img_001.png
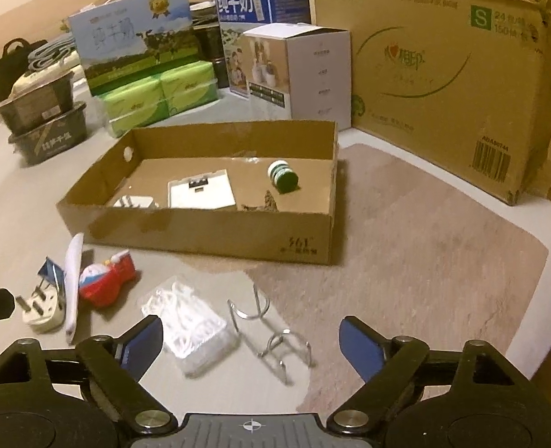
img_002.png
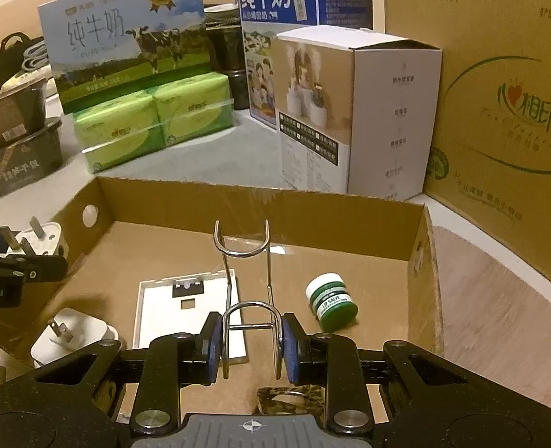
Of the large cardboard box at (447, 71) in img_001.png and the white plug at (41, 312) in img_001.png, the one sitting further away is the large cardboard box.
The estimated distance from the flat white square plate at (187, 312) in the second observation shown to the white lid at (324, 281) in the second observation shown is 11.4 centimetres.
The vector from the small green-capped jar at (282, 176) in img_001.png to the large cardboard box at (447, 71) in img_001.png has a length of 27.2 centimetres.
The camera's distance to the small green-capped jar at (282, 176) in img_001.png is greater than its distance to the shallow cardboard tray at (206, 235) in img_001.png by 8.5 centimetres.
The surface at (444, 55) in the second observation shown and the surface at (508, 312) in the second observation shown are 26.0 centimetres apart.
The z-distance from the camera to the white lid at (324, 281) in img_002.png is 24.9 centimetres.
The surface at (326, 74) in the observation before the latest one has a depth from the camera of 50.2 centimetres.
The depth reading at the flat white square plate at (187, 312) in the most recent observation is 26.5 centimetres.
